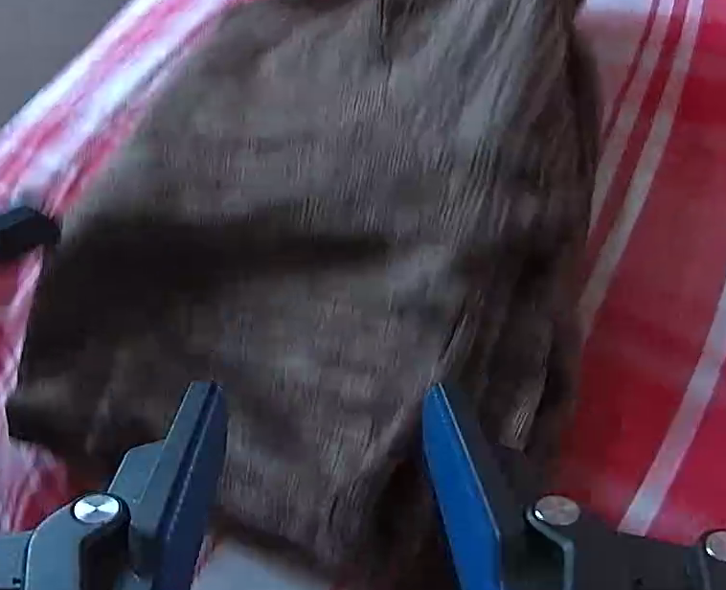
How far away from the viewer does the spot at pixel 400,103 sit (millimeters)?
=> Roughly 179 millimeters from the viewpoint.
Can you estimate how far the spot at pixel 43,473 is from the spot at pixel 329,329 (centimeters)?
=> ~15.5 centimeters
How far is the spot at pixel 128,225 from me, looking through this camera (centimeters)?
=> The spot at pixel 128,225 sits about 17.8 centimeters away.
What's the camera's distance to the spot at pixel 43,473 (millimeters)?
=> 215 millimeters, roughly.
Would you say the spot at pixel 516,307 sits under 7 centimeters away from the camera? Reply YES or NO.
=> NO
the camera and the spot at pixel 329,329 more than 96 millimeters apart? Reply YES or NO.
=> YES
